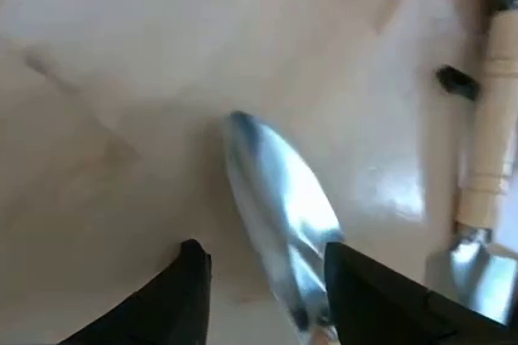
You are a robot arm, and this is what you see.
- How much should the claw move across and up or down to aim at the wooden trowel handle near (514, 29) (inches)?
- 4.1 inches right / 2.5 inches up
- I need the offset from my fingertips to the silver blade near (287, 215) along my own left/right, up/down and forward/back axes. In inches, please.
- 0.1 inches right / 0.4 inches up / 0.3 inches forward
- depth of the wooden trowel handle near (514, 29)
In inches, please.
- 6.4 inches
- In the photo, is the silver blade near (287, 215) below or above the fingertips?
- above
